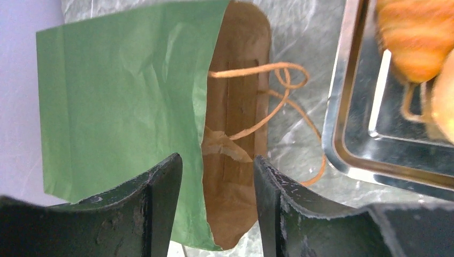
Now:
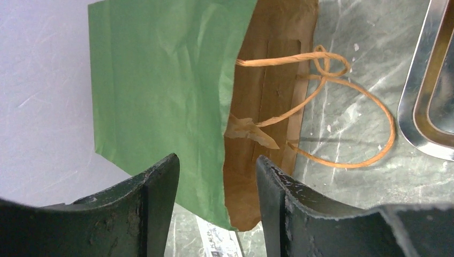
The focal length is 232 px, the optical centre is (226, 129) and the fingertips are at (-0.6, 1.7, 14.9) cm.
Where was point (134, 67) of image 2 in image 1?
[94, 91]
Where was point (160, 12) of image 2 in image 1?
[124, 37]
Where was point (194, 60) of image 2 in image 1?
[162, 78]
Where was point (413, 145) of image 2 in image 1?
[334, 167]
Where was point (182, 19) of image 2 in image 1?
[148, 40]
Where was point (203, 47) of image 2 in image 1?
[171, 64]
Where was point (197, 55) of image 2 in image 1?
[166, 73]
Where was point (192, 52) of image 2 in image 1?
[160, 71]
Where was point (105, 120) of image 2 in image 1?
[58, 152]
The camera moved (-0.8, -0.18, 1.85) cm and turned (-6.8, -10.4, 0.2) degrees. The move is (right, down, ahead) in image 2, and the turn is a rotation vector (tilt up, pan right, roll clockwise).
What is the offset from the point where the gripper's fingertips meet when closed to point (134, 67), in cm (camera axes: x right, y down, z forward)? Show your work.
Same point in image 1: (94, 91)
Lens distortion: small
With the camera's turn undone = (94, 91) rotated by (6.8, 10.4, -0.2) degrees = (142, 67)
Parallax in x = 142 - 134 = 8 px, too small to triangulate
Estimated depth ≈ 25.7 cm
Right of the camera ≈ -10.3 cm
Down from the camera ≈ -7.0 cm
From the fingertips = (right, down, depth) - fingertips = (-10.3, -7.0, 25.7) - (-0.6, 1.7, 14.9) = (-9.7, -8.7, 10.8) cm
Between the fingers? no
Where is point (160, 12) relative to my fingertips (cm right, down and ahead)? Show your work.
Same point in image 1: (124, 37)
Lens distortion: small
With the camera's turn undone = (124, 37) rotated by (6.8, 10.4, -0.2) degrees = (167, 11)
Parallax in x = 167 - 160 = 7 px, too small to triangulate
Estimated depth ≈ 21.6 cm
Right of the camera ≈ -6.2 cm
Down from the camera ≈ -11.1 cm
From the fingertips = (right, down, depth) - fingertips = (-6.2, -11.1, 21.6) - (-0.6, 1.7, 14.9) = (-5.6, -12.8, 6.7) cm
Between the fingers? no
